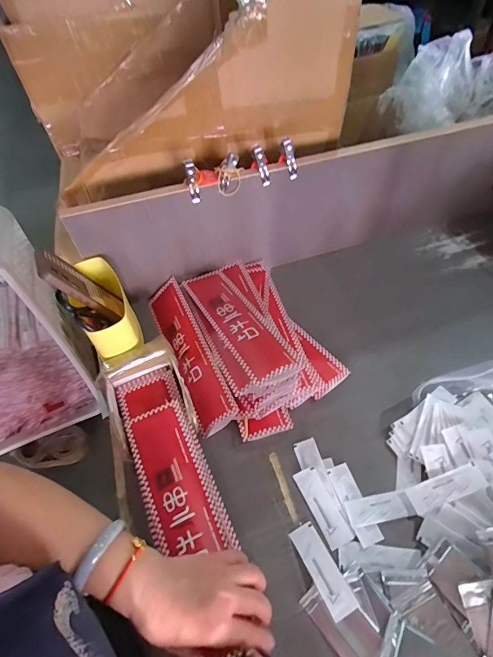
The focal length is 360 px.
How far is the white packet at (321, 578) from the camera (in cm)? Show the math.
Opposite edges: (299, 527), (348, 615)
Actual size ≈ 11.4 cm
Apparent size = √((348 - 299)² + (615 - 527)²) = 101 px
Distance from the camera = focal length · actual size / apparent size = 360 · 11.4 / 101 = 40.6 cm
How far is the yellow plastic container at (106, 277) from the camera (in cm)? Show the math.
Opposite edges: (79, 261), (123, 354)
Actual size ≈ 15.5 cm
Apparent size = √((123 - 79)² + (354 - 261)²) = 103 px
Distance from the camera = focal length · actual size / apparent size = 360 · 15.5 / 103 = 54.2 cm
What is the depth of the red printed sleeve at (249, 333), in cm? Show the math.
Opposite edges: (212, 271), (274, 385)
Actual size ≈ 20.0 cm
Apparent size = √((274 - 212)² + (385 - 271)²) = 130 px
Distance from the camera = focal length · actual size / apparent size = 360 · 20.0 / 130 = 55.4 cm
